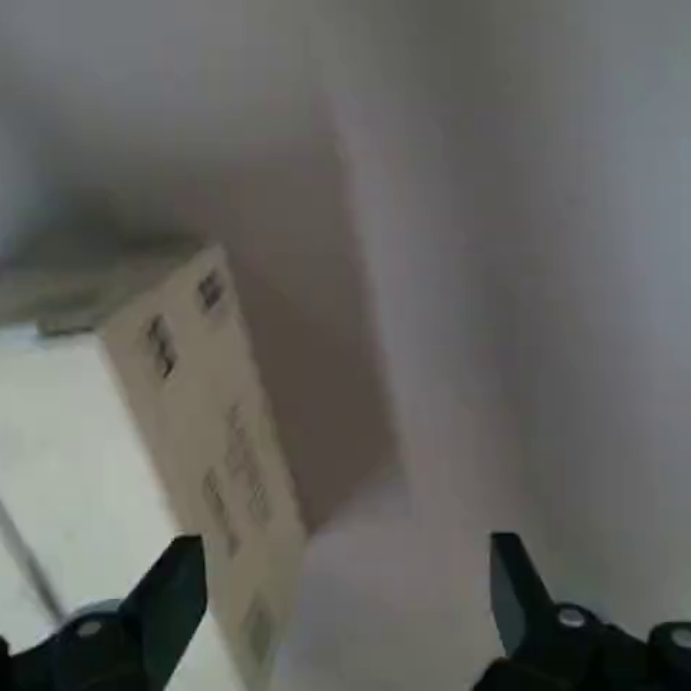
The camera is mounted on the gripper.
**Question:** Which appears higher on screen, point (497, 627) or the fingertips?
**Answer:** The fingertips.

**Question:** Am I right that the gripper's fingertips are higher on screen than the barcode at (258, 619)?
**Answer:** Yes.

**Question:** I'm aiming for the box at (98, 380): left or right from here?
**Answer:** Left.

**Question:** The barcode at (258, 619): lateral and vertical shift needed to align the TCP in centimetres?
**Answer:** 9.7 centimetres to the left, 20.6 centimetres down.

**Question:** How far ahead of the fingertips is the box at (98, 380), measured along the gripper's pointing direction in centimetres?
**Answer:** 17.1 centimetres.

